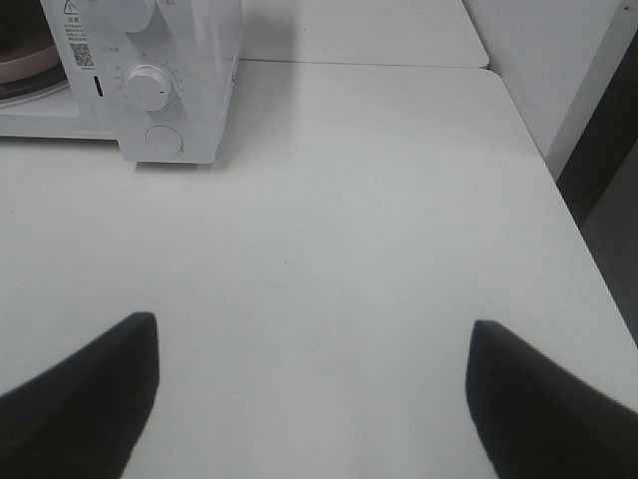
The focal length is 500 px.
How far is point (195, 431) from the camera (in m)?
0.34
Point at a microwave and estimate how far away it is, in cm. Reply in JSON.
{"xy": [132, 72], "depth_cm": 43.8}
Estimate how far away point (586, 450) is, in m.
0.08
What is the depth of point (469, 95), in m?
0.65
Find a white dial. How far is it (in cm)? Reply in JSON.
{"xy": [150, 87], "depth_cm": 43.6}
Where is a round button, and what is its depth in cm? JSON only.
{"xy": [164, 140], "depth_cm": 49.4}
